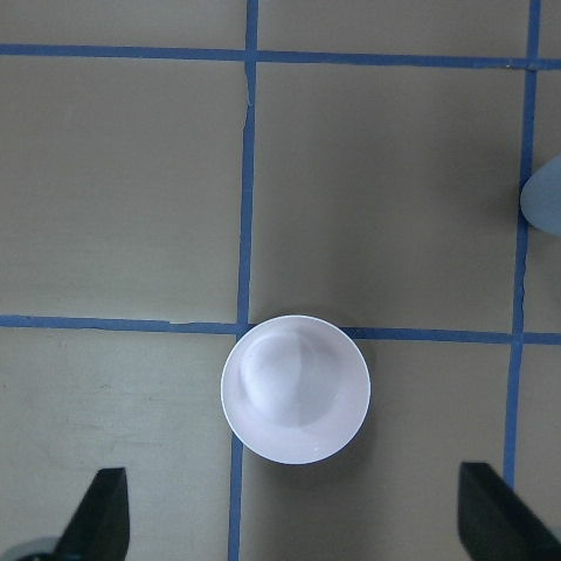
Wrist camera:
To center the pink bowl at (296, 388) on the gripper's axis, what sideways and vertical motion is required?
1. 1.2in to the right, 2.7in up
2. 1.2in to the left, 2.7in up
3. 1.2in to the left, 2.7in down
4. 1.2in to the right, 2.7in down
4.

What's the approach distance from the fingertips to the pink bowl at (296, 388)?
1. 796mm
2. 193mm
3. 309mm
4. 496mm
3.

